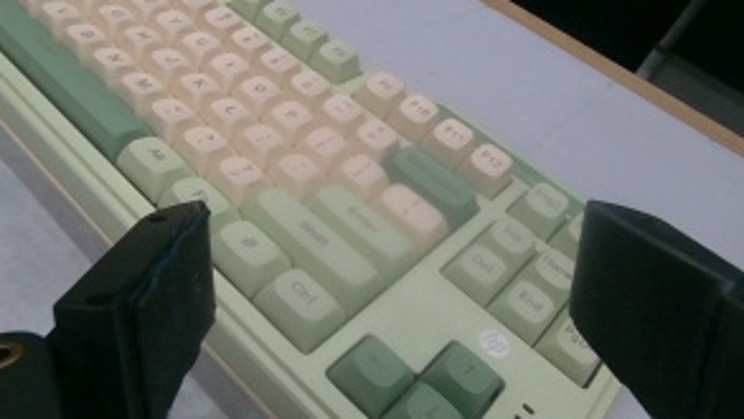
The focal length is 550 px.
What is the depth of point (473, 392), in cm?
15.1
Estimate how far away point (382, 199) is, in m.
0.20
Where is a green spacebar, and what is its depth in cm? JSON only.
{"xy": [72, 87], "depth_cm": 19.7}
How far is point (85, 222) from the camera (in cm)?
19.1
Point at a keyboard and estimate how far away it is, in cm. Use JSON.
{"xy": [181, 92], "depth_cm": 21.3}
